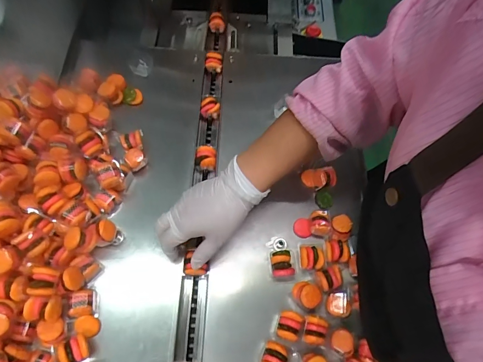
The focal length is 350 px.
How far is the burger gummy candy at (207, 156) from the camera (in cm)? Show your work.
Edges: (206, 145), (206, 170)
Real size ≈ 4.1 cm
Size in pixels = 170 - 145 = 25 px
Depth = focal length * real size / size in pixels = 350 * 4.1 / 25 = 57.4 cm
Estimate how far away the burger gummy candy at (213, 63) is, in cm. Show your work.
Edges: (216, 51), (216, 73)
Real size ≈ 4.1 cm
Size in pixels = 73 - 51 = 22 px
Depth = focal length * real size / size in pixels = 350 * 4.1 / 22 = 65.2 cm
